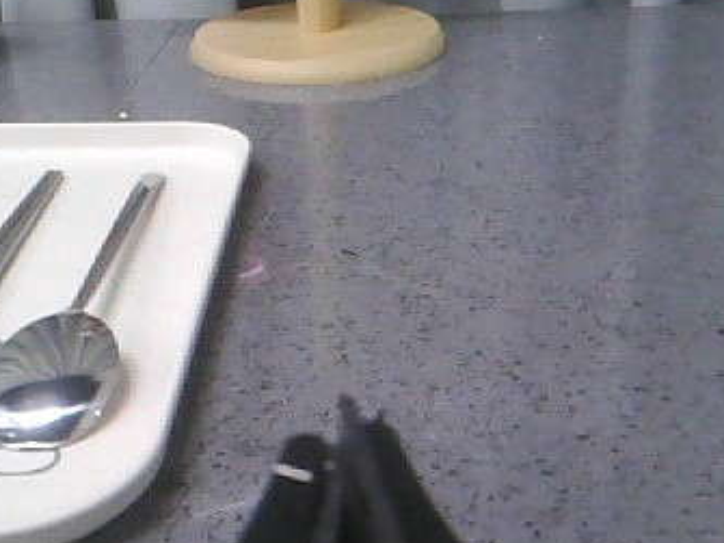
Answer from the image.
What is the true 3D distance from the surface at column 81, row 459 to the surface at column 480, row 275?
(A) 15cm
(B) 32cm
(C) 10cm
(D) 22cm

(A)

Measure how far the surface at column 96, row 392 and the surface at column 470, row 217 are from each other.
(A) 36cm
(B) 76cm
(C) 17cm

(C)

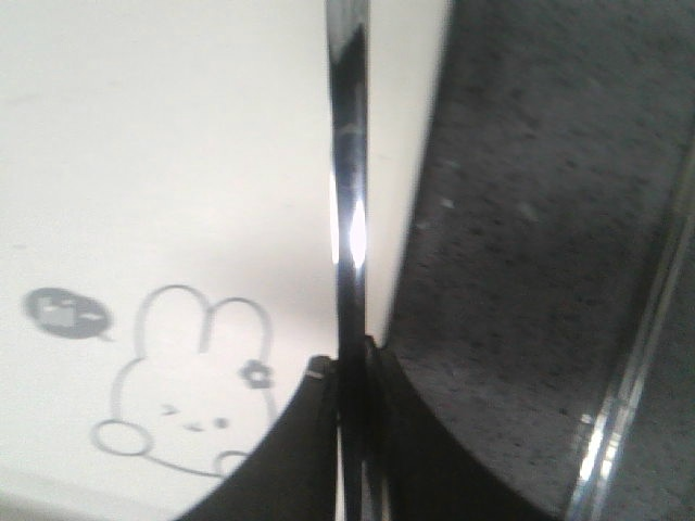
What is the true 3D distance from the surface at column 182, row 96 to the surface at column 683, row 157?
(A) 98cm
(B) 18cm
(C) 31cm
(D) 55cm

(B)

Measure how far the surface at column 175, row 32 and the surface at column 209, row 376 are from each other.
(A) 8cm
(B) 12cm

(B)

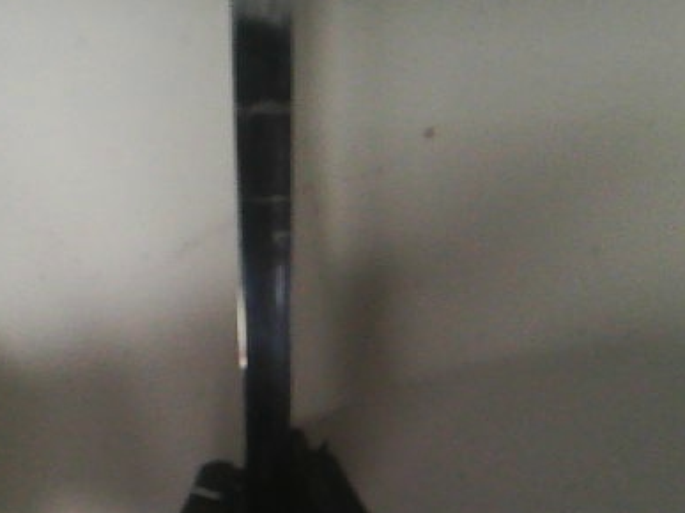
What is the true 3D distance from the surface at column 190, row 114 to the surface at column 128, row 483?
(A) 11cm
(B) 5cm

(B)

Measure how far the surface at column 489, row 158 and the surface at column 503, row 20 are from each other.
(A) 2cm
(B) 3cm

(A)

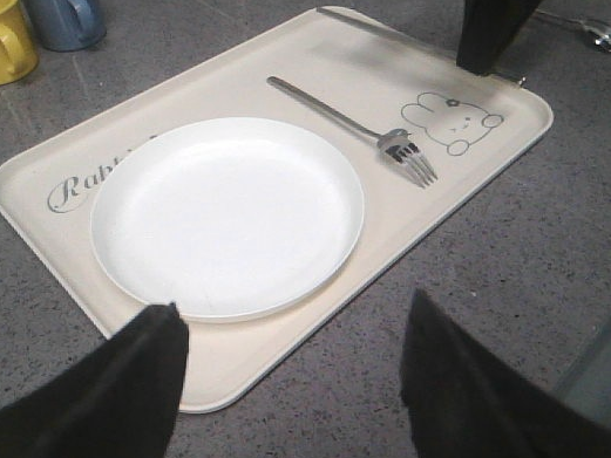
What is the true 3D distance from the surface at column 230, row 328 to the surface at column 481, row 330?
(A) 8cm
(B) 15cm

(B)

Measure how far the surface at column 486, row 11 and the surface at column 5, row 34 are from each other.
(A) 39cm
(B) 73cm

(A)

